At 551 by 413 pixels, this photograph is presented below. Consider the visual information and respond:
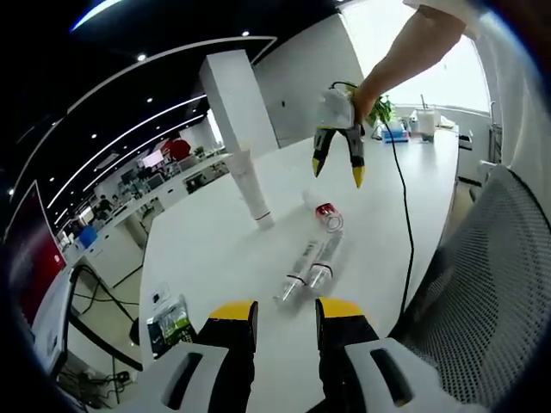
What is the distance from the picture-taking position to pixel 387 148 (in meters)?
0.665

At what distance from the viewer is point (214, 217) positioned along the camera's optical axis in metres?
0.557

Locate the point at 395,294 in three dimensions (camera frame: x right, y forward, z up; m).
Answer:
(0.143, 0.185, -0.099)

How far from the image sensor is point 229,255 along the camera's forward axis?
0.360m

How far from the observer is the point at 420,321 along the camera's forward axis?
0.142 m

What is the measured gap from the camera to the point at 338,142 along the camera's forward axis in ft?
3.112

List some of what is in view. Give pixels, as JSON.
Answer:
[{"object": "black cable", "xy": [406, 210]}]

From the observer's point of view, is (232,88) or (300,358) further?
(232,88)

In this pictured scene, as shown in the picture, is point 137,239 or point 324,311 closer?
point 324,311

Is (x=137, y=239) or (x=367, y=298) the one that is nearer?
(x=367, y=298)

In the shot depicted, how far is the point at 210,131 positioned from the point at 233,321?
19.009 feet

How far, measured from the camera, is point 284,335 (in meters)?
0.188

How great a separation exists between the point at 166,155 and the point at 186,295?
15.870ft

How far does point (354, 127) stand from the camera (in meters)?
0.322

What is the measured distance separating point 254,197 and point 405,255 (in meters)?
0.319

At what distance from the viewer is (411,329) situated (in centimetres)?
14.0

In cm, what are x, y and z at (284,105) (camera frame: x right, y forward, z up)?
(1.5, 298.5, 211.5)

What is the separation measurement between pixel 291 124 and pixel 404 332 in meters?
3.574
